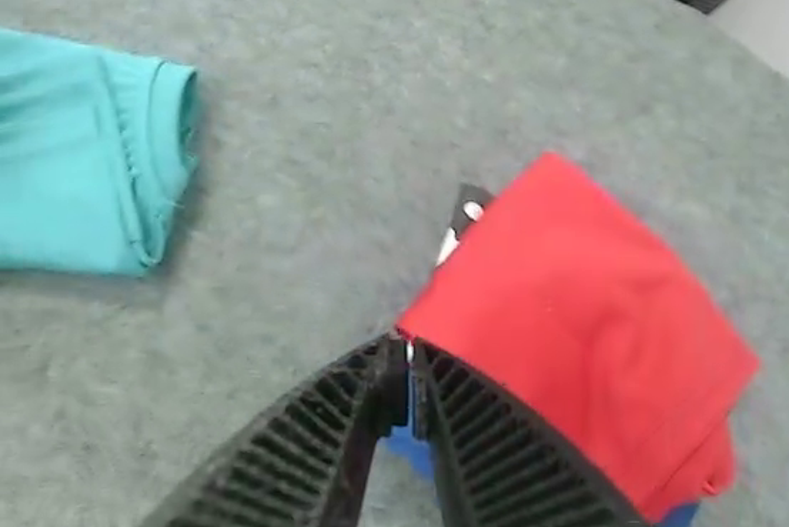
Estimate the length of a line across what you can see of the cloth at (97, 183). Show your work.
Actual size ≈ 11.5 cm
Edges: (97, 47), (97, 272)
Size in the image = 272 - 47 = 225 px
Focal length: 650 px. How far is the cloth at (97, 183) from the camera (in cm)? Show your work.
Distance = focal length · actual size / size in the image = 650 · 11.5 / 225 = 33.2 cm
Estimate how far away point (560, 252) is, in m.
0.31
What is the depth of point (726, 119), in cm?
47.3
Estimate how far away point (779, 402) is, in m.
0.43
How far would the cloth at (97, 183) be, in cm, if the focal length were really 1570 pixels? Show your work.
Distance = focal length · actual size / size in the image = 1570 · 11.5 / 225 = 80.2 cm
